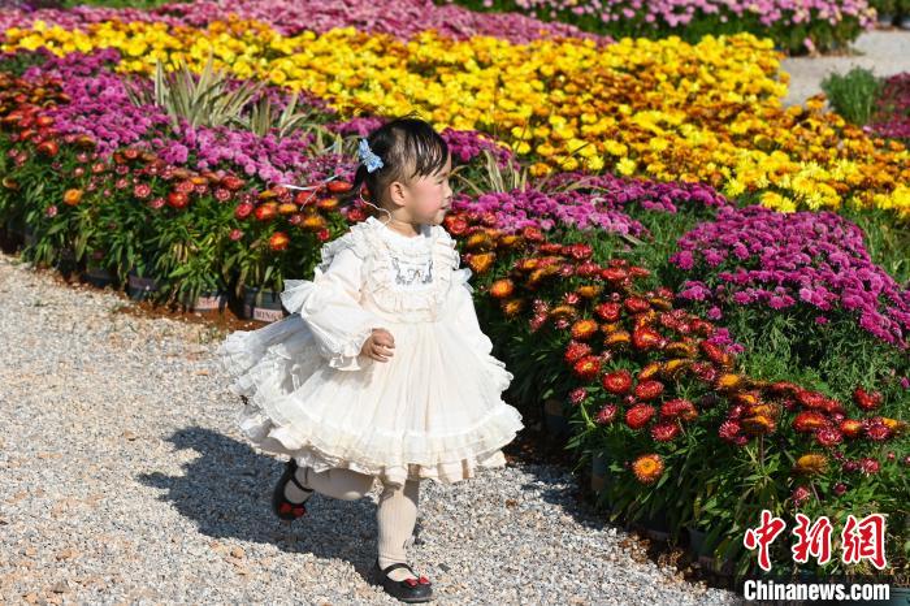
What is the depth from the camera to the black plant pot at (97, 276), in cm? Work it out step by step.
Edge pixels: (84, 274), (114, 282)
Actual size parallel to the image plane ≈ 14.5 cm
Size in the image = √((114 - 84)² + (282 - 274)²) = 31 px
Focal length ≈ 1370 px
Distance = focal length · actual size / size in the image = 1370 · 14.5 / 31 = 640.8 cm
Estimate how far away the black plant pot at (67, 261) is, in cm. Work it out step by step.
Edge pixels: (66, 248), (66, 278)
Actual size parallel to the image plane ≈ 14.6 cm
Size in the image = 278 - 248 = 30 px
Distance = focal length · actual size / size in the image = 1370 · 14.6 / 30 = 666.7 cm
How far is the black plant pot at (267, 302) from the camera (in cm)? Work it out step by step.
Edge pixels: (243, 312), (286, 312)
Actual size parallel to the image plane ≈ 19.1 cm
Size in the image = 286 - 243 = 43 px
Distance = focal length · actual size / size in the image = 1370 · 19.1 / 43 = 608.5 cm
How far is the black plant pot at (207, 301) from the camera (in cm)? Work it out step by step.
Edge pixels: (190, 304), (228, 301)
Actual size parallel to the image plane ≈ 17.1 cm
Size in the image = √((228 - 190)² + (304 - 301)²) = 38 px
Distance = focal length · actual size / size in the image = 1370 · 17.1 / 38 = 616.5 cm
